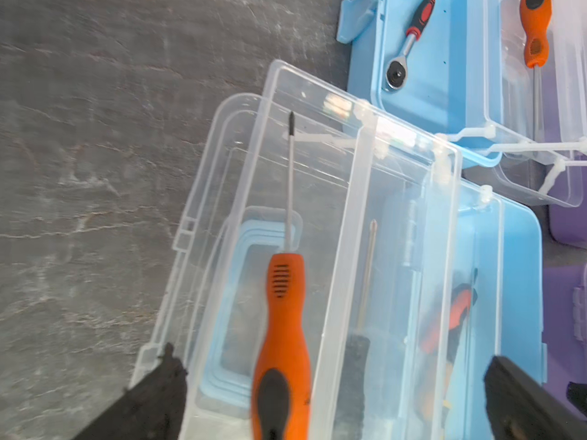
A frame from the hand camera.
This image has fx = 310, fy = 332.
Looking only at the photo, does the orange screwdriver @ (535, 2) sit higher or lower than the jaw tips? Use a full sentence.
In the photo, the orange screwdriver @ (535, 2) appears higher than the jaw tips.

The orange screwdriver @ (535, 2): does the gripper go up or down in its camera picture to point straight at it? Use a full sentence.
Going by the hand-eye camera, the hand must shift toward the orange screwdriver @ (535, 2) up.

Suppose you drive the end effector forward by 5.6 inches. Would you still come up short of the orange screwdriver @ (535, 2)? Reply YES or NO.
YES

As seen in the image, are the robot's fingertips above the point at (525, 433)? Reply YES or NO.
YES.

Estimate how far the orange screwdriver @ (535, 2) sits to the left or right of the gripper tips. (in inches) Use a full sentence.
The left/right gap between the gripper fingers and the orange screwdriver @ (535, 2) measures 9.0 inches right.

